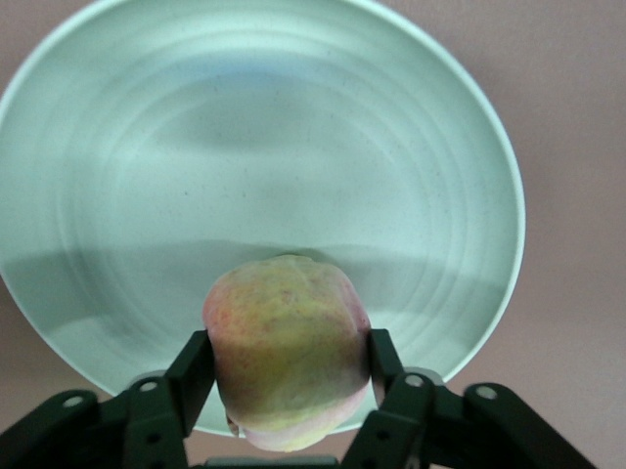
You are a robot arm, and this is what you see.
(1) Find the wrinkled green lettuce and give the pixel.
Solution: I can't tell, because I don't see any wrinkled green lettuce.
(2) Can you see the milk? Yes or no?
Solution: no
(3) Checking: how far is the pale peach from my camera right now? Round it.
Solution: Roughly 13 centimetres from the viewpoint.
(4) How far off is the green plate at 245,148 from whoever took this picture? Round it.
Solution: Around 16 centimetres.
